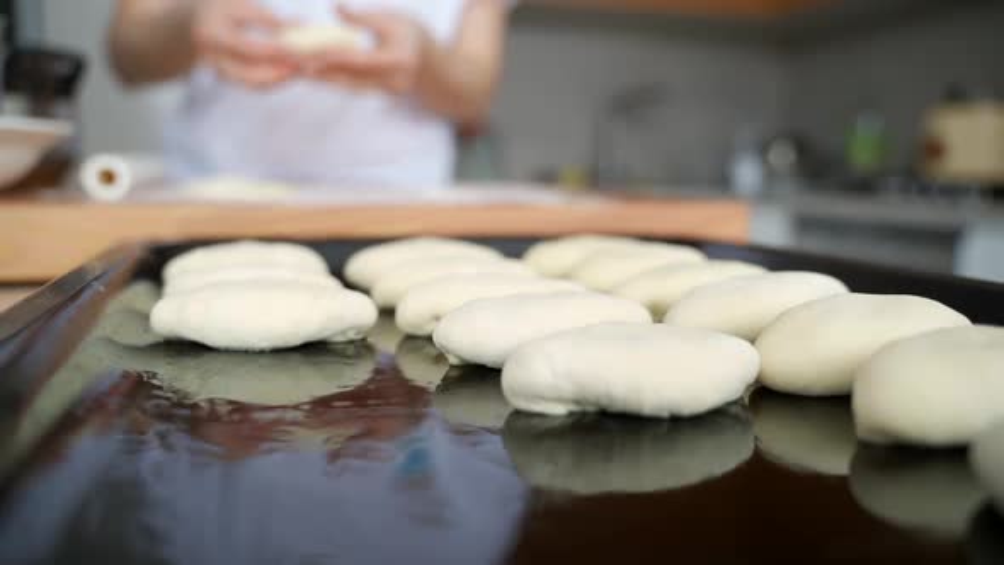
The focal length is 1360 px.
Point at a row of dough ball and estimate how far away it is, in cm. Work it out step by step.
Position in the image: (257, 298)
Edge pixels: (162, 291), (375, 307)
Size in the image = √((375 − 162)² + (307 − 291)²) = 214 px
Physical size ≈ 9.8 cm
Depth = focal length × physical size ÷ size in the image = 1360 × 9.8 ÷ 214 = 62.3 cm
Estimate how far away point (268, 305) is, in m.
0.618
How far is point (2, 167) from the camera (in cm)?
87.2
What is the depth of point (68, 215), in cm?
83.3
